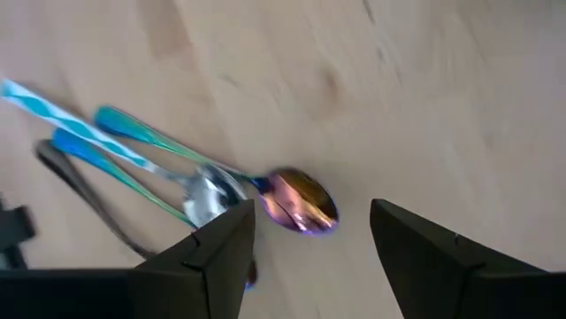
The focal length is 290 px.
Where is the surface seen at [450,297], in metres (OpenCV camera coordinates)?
(0.037, 0.030, 0.063)

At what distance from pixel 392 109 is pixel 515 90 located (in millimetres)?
63

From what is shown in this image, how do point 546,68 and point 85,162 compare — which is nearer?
point 546,68

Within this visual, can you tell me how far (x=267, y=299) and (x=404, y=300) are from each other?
0.123 metres

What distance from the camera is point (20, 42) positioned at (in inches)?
8.03

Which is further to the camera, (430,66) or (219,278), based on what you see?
(430,66)

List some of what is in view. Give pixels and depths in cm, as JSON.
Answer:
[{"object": "iridescent spoon", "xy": [299, 200], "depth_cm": 16.5}]

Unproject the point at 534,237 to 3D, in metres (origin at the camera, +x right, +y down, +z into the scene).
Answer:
(0.136, 0.042, 0.155)

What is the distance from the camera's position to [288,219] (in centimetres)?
16.7

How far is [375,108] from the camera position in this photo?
16.5cm

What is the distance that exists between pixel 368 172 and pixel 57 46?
227 mm

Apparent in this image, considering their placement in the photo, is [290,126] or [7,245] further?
[7,245]

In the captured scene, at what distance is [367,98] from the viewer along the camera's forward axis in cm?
16.5

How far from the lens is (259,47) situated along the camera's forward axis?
17.3 cm

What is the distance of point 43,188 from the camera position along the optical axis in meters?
0.210

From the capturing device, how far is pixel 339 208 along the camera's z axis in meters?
0.173

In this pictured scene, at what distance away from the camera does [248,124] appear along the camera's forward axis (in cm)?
17.7

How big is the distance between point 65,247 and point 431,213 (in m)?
0.252
